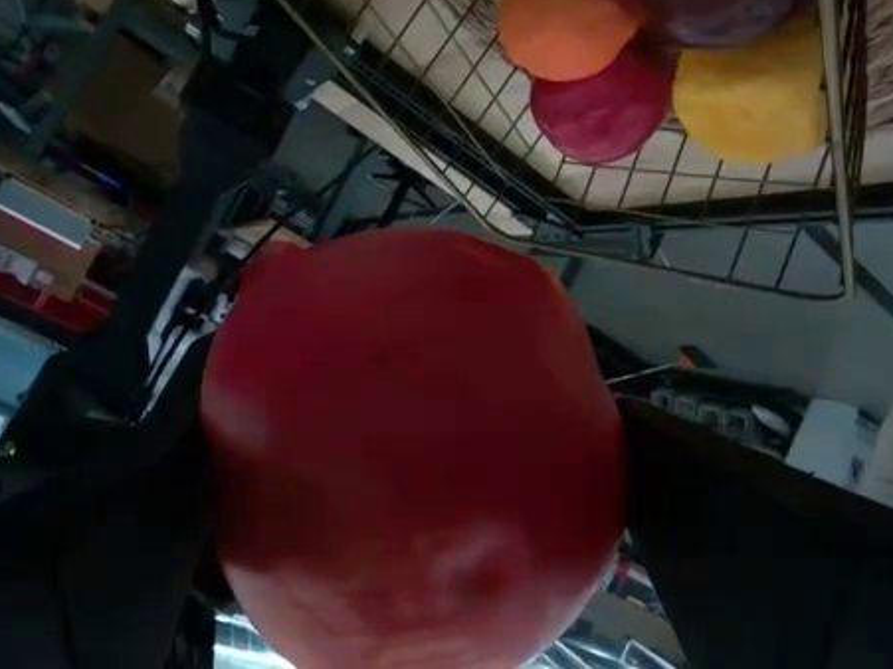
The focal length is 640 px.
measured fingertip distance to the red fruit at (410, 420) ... 1.1 in.
